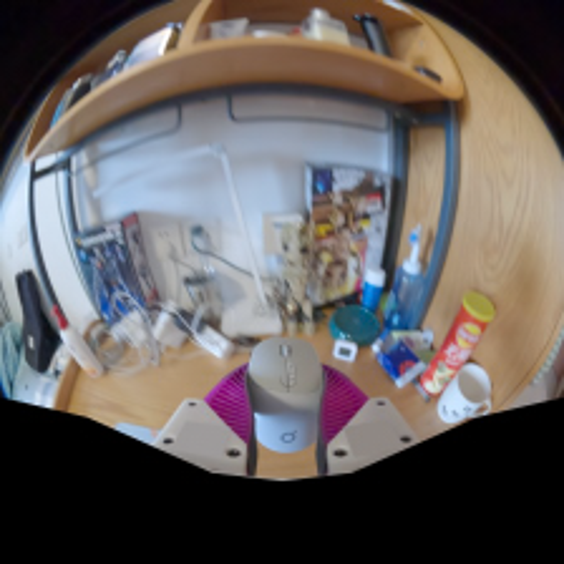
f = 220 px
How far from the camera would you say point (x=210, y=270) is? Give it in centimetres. about 52.9 centimetres
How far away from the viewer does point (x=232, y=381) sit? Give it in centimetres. about 12.0 centimetres
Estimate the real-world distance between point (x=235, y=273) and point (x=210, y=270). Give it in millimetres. about 65 millimetres
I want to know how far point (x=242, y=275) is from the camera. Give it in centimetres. about 56.1 centimetres
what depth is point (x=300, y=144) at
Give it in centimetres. about 42.2 centimetres
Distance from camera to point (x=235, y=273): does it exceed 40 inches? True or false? false
